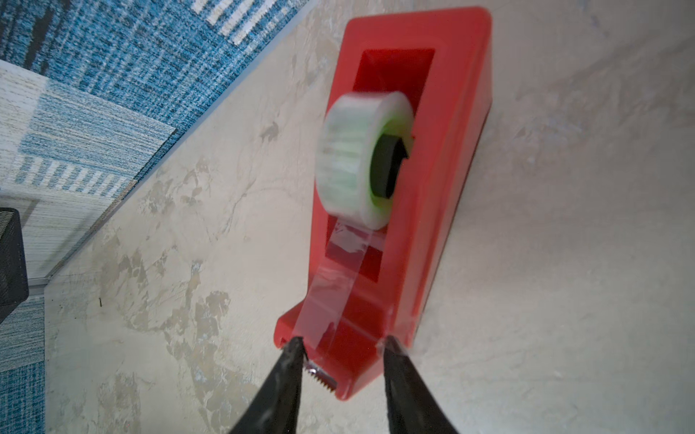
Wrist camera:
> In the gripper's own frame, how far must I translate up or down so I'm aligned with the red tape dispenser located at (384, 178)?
Up: 59 millimetres.
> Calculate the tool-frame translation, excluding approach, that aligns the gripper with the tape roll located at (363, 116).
Right: 6 millimetres and up: 78 millimetres.
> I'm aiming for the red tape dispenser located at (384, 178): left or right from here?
Right.
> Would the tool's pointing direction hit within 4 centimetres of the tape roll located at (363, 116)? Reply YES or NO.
NO.
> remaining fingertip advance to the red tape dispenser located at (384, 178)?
Roughly 24 millimetres.
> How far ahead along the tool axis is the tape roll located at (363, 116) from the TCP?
Roughly 29 millimetres.
